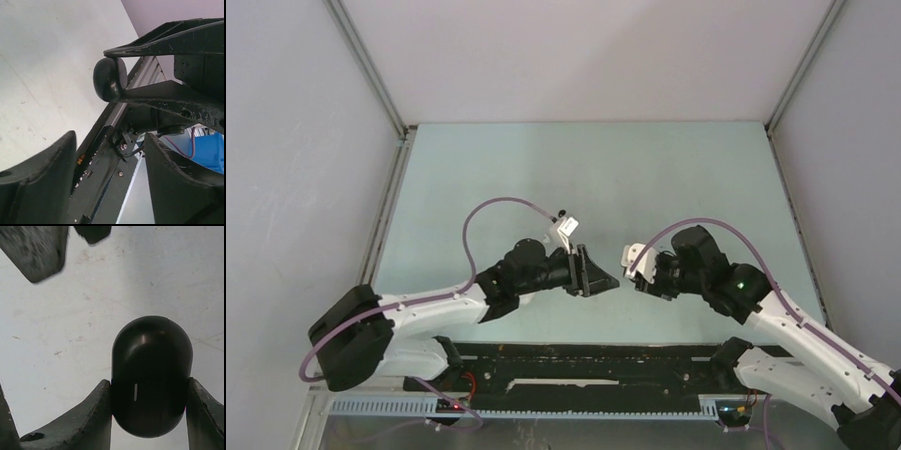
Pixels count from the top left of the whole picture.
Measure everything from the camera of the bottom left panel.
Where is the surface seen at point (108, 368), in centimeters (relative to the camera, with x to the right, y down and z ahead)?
(-0.2, 3.1, 28.2)

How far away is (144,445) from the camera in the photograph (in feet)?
0.96

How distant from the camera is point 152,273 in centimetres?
28.6

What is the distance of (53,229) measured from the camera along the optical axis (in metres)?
0.08

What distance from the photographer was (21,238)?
0.08 meters

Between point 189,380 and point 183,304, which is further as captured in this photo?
point 183,304

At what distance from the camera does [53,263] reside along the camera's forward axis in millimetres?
86

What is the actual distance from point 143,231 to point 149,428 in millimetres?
215

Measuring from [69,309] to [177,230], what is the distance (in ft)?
0.47

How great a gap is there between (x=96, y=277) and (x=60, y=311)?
1.90 inches

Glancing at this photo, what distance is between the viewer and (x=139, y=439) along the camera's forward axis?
0.954 feet

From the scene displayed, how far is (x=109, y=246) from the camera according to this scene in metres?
0.28

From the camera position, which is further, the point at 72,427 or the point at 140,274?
the point at 140,274

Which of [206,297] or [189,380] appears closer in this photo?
[189,380]

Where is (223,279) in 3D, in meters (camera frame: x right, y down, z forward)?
(0.128, -0.067, 0.300)

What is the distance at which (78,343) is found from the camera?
10.88 inches

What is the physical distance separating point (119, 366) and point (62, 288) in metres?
0.16
